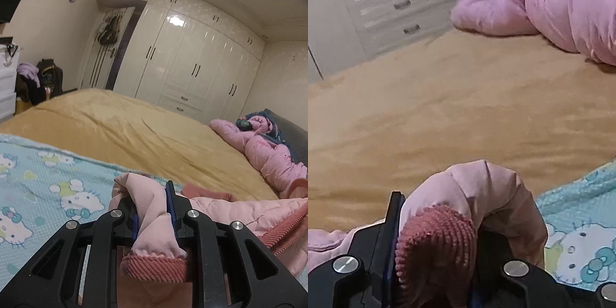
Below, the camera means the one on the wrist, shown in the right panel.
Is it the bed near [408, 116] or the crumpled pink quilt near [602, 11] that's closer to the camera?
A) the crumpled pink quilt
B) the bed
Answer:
A
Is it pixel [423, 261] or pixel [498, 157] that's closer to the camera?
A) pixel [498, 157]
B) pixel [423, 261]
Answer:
B
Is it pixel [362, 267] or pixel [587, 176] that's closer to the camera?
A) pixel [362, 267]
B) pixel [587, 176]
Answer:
A
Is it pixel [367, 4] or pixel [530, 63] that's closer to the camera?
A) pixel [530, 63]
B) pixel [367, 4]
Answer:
A
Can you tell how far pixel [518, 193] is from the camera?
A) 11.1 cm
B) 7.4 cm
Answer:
A
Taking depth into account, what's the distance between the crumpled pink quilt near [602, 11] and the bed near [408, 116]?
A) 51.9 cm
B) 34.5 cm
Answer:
A
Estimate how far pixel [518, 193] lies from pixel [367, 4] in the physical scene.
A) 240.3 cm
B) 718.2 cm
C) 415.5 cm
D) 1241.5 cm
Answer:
A
